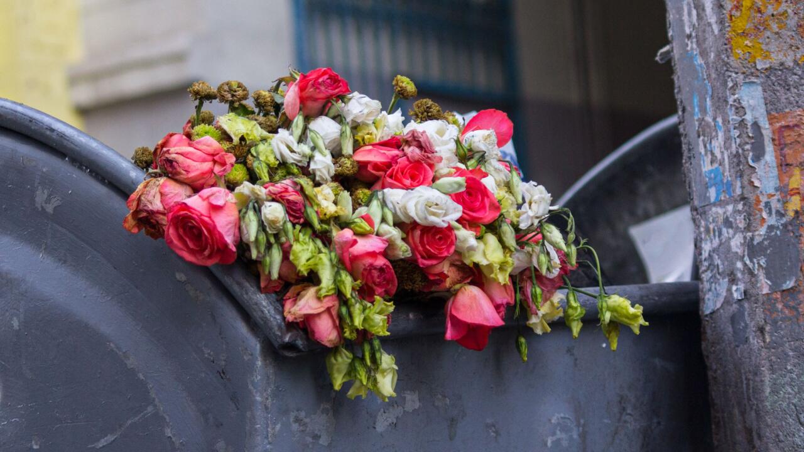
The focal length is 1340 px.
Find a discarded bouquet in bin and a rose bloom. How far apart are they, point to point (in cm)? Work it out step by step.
Discarded bouquet in bin: pixel (364, 217), depth: about 104.9 cm
Rose bloom: pixel (192, 160), depth: about 103.7 cm
Gap in the image plane: about 14.0 cm
Depth gap = 104.9 - 103.7 = 1.2 cm
Distance = sqrt(gap in the image plane^2 + depth gap^2) = sqrt(14.0^2 + 1.2^2) = 14.1 cm
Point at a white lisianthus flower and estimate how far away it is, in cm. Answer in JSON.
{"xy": [422, 206], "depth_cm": 104.7}
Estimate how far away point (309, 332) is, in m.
1.014
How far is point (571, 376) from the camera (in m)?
1.229
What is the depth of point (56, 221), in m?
1.126
